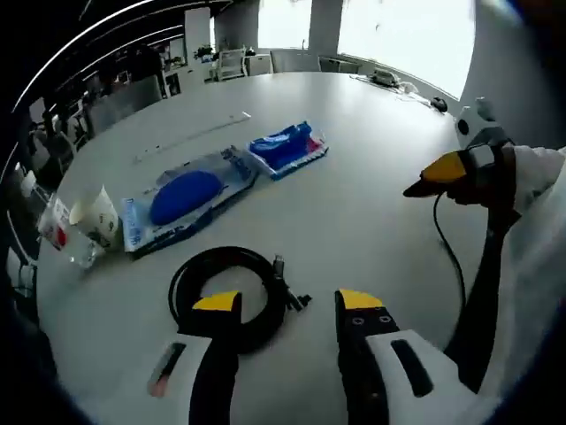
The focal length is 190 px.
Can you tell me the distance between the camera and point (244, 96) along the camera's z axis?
21.07 inches

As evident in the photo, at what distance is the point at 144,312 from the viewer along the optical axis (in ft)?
0.444

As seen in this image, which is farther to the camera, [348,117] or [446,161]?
[348,117]

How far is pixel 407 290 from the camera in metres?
0.163

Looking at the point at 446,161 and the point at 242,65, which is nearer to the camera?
the point at 446,161

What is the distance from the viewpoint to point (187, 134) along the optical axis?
0.366 metres

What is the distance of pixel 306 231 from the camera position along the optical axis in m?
0.212

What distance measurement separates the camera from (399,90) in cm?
93.2

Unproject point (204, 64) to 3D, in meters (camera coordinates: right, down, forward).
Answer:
(-1.375, -2.401, 2.135)

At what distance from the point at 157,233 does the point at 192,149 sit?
202 millimetres

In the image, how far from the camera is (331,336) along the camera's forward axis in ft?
0.456

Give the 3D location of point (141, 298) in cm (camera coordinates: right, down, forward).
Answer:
(-16.5, 9.9, 14.4)

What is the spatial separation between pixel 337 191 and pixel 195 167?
21.7 centimetres

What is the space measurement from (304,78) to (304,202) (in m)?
0.848

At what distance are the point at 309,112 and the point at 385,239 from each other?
387mm

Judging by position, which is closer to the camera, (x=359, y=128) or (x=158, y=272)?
(x=158, y=272)

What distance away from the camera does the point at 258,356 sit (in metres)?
0.126
